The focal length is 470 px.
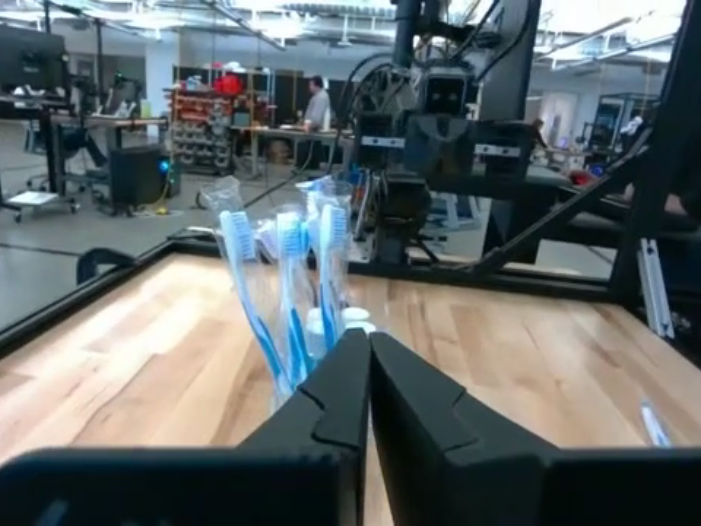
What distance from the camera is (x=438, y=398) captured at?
0.239 ft

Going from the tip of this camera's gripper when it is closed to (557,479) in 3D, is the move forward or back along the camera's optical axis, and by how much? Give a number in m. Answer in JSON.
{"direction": "back", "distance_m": 0.073}

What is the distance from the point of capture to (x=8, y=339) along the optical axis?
426mm

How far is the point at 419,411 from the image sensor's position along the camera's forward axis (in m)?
0.069

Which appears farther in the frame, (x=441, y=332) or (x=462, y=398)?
(x=441, y=332)

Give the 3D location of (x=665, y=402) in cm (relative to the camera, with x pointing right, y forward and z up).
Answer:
(30.5, 47.2, -13.6)

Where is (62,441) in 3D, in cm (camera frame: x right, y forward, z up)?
(-20.7, 32.4, -12.9)

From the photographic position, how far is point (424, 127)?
0.498 m

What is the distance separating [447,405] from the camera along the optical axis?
0.070 metres

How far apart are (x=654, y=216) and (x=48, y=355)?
79.3 centimetres

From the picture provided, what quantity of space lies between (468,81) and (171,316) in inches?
16.80

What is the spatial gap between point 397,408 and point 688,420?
0.492m

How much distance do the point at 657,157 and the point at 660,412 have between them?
1.290 feet

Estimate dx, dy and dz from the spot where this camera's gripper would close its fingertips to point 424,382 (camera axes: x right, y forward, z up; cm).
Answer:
(0.8, -3.1, 0.1)

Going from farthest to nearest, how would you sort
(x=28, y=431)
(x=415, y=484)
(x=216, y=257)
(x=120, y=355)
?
(x=216, y=257) → (x=120, y=355) → (x=28, y=431) → (x=415, y=484)

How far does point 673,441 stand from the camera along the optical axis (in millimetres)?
411

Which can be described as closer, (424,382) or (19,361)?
(424,382)

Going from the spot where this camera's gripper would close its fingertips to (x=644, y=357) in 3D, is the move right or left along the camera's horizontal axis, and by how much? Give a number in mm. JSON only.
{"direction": "right", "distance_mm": 340}

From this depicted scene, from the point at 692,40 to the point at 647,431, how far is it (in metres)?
0.501

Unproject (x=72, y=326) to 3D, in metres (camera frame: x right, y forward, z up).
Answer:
(-0.298, 0.486, -0.068)

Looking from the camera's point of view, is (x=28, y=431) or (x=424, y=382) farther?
(x=28, y=431)

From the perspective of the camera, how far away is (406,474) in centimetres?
7.6

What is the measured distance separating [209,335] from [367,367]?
0.451 metres

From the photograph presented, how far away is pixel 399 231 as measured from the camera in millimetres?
746

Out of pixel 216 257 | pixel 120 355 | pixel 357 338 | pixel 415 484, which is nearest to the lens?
pixel 415 484

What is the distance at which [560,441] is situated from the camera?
0.392 m

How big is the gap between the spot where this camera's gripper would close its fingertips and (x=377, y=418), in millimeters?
20
